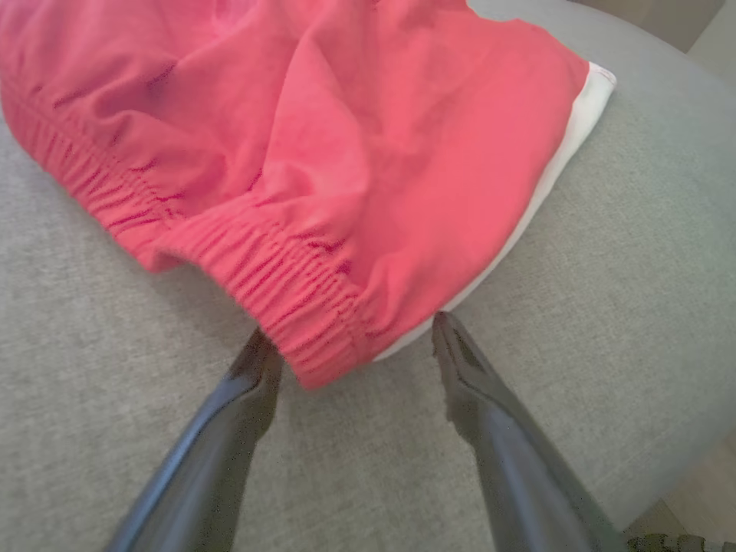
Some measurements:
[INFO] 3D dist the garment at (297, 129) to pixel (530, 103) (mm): 142
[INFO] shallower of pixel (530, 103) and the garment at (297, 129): garment at (297, 129)
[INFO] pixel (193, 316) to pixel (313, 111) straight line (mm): 74
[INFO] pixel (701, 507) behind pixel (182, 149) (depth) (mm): 366
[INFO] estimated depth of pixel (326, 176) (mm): 110
